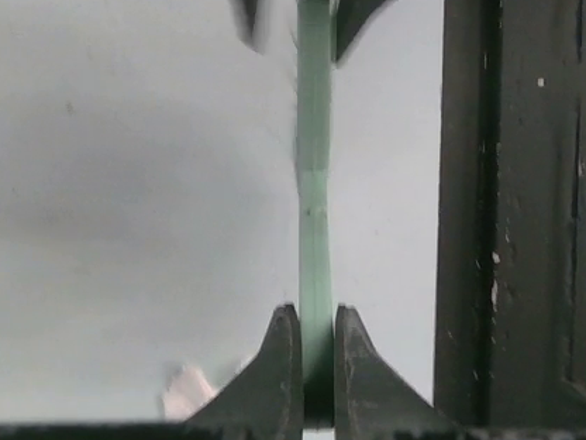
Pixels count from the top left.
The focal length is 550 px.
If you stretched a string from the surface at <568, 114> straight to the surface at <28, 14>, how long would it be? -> Measured in 3D, the distance from the surface at <568, 114> to the surface at <28, 14> is 37.1 cm.
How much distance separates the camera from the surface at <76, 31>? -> The estimated depth of the surface at <76, 31> from the camera is 36.6 cm.
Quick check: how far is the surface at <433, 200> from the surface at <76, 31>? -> Taking depth into account, the surface at <433, 200> and the surface at <76, 31> are 26.1 cm apart.
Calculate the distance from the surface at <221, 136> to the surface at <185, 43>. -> A string stretched from the surface at <221, 136> to the surface at <185, 43> would measure 6.5 cm.
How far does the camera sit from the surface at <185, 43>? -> In this image, the depth of the surface at <185, 43> is roughly 37.0 cm.
